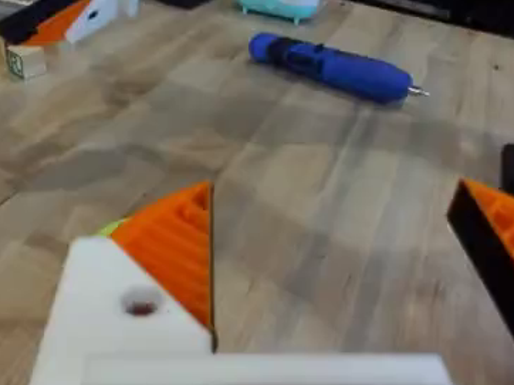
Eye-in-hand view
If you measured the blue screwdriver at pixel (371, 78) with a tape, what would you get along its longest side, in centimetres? 23.3
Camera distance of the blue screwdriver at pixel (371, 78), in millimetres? 602
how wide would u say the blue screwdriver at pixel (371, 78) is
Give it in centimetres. 4.3
